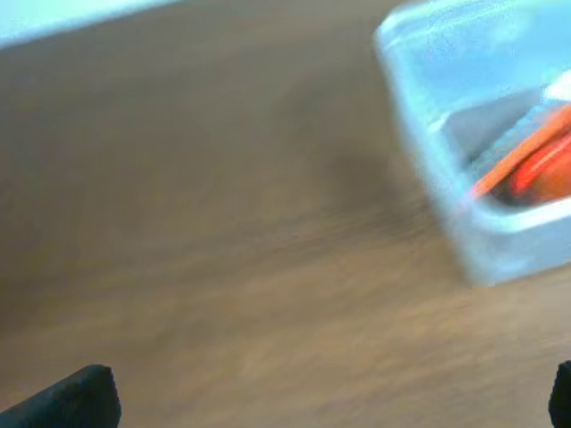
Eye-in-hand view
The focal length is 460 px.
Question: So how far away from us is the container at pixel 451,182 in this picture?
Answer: That's 25.1 cm.

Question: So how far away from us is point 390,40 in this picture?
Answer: That's 31.0 cm.

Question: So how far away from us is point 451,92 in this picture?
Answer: That's 36.9 cm.

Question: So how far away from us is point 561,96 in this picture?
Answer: That's 35.4 cm.

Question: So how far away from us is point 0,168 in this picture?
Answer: That's 48.8 cm.

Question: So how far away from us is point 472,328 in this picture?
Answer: That's 27.9 cm.

